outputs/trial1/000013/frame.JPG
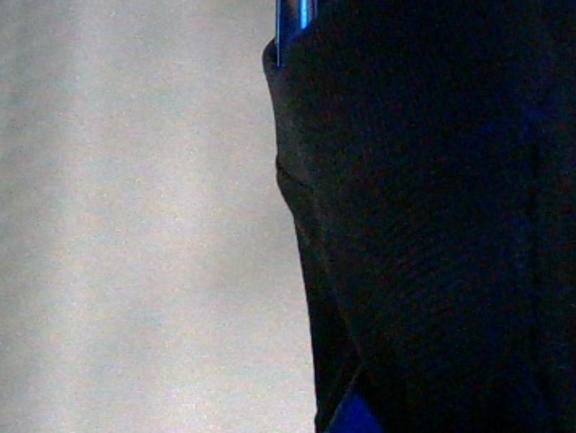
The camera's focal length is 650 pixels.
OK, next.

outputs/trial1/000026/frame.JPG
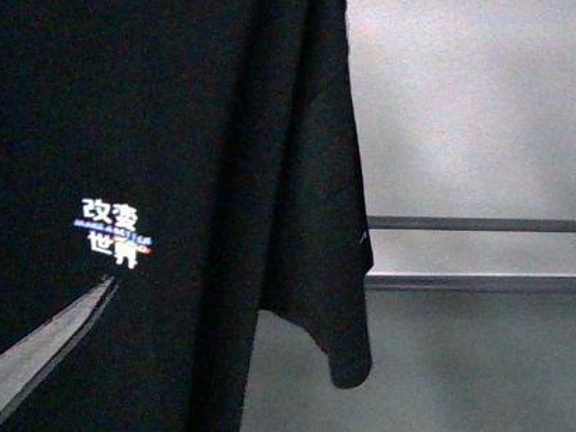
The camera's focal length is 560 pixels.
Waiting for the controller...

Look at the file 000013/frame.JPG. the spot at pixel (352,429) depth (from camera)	6.7cm
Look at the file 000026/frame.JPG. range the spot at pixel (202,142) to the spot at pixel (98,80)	6.0cm
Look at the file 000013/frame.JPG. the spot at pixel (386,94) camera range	6.6cm
